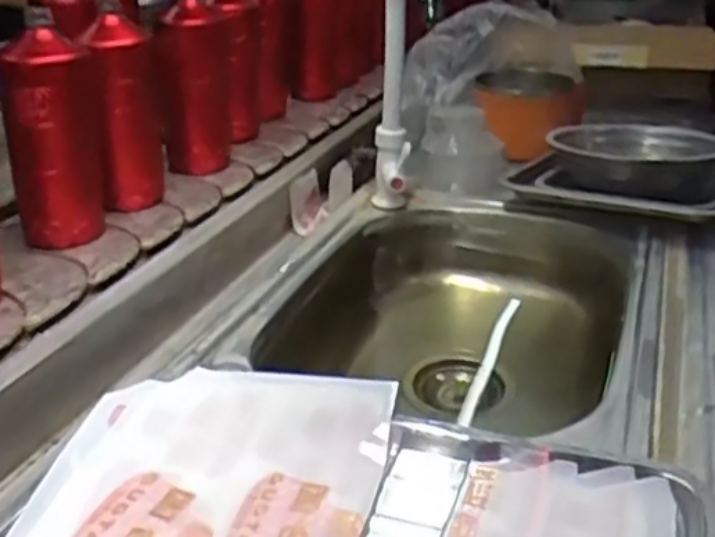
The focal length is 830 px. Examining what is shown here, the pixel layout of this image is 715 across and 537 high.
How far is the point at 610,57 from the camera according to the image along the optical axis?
132.8 centimetres

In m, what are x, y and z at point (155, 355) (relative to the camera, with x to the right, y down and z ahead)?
(-0.174, 0.075, 0.733)

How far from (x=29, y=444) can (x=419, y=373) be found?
1.099ft

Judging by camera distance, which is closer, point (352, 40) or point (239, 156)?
point (239, 156)

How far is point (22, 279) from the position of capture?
0.727 m

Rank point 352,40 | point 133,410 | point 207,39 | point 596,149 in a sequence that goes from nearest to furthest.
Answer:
point 133,410 < point 207,39 < point 596,149 < point 352,40

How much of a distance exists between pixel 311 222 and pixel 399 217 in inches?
4.34

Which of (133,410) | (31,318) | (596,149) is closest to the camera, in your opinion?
(133,410)

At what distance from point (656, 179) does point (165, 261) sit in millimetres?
508

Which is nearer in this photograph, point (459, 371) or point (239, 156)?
point (459, 371)

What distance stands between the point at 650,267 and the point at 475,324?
178 millimetres

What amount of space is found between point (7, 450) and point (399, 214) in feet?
1.610

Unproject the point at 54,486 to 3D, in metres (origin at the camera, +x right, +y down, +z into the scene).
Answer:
(-0.183, 0.131, 0.521)

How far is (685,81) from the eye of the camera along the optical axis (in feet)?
4.403

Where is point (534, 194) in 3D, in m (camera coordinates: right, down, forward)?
(0.193, -0.080, 0.900)

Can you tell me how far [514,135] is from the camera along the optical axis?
42.90 inches

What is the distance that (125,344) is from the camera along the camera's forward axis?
70.2 cm

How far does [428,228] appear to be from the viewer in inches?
38.19

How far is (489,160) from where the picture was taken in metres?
0.966

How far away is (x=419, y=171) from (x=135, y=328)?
0.440 m

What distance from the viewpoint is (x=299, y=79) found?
123.2 centimetres

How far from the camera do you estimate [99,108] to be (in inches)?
31.50

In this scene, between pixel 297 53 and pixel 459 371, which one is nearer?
pixel 459 371
